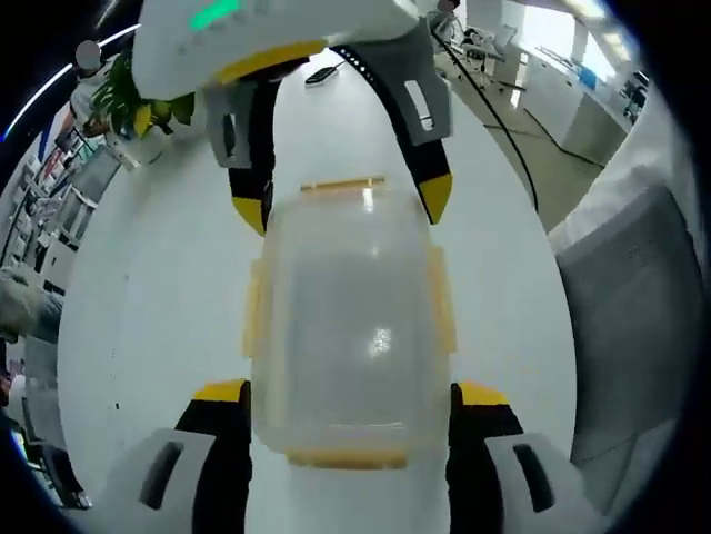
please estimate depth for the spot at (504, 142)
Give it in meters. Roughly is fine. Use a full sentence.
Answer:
From the lens, the spot at (504, 142) is about 1.29 m away.
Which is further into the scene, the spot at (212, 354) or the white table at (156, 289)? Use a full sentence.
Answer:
Looking at the spot at (212, 354) and the white table at (156, 289), the one further back is the white table at (156, 289).
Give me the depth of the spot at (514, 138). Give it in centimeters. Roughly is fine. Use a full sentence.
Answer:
The spot at (514, 138) lies at roughly 134 cm from the camera.
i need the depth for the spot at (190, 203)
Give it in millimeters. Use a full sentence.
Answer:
The depth of the spot at (190, 203) is 291 mm.
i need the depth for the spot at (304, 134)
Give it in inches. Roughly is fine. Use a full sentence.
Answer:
The depth of the spot at (304, 134) is 12 in.
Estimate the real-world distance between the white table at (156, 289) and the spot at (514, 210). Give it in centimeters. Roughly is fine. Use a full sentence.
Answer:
Between the white table at (156, 289) and the spot at (514, 210), the distance is 46 cm.
